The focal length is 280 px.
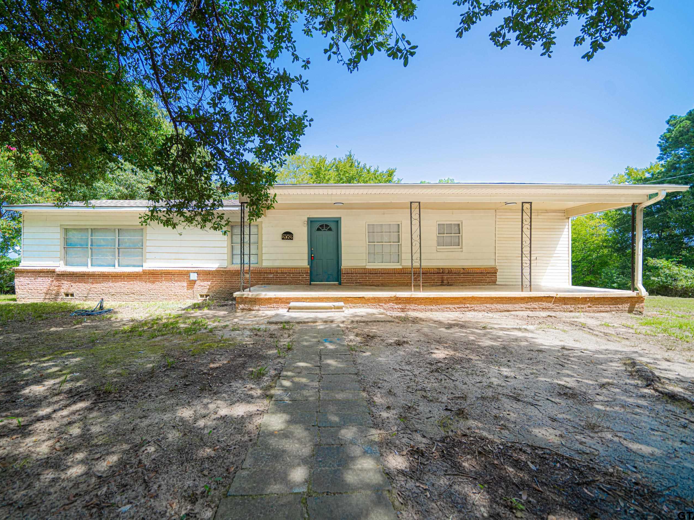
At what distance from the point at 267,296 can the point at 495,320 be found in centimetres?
529

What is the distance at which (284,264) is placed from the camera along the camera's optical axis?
9278 mm

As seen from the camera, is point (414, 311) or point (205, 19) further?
point (414, 311)

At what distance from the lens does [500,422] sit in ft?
7.74

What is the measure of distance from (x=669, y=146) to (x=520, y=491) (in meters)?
24.5

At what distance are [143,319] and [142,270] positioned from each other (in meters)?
3.59

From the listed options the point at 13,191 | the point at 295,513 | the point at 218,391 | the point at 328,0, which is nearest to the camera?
the point at 295,513

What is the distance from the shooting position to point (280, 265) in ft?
30.4

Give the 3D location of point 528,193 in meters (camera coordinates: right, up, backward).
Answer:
(4.48, 1.64, -7.30)

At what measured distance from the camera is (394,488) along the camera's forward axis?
5.20ft

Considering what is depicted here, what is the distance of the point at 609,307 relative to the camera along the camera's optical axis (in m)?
7.53

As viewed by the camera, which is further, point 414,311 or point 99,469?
point 414,311

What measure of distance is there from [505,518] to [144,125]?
22.4ft

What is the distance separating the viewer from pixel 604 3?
3.70 meters

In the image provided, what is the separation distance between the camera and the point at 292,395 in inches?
105

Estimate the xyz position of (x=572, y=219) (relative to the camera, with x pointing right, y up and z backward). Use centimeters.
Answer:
(1752, 312, -2317)

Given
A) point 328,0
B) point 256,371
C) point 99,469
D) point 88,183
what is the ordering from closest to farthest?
point 99,469
point 256,371
point 328,0
point 88,183

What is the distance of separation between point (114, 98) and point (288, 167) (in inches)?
977

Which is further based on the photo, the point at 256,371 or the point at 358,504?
the point at 256,371

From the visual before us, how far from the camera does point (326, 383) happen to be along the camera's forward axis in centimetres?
295

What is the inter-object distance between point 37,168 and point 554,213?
14.2 m

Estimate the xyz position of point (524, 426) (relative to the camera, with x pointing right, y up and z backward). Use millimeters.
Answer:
(1388, -1316, -2317)

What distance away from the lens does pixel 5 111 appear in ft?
15.1
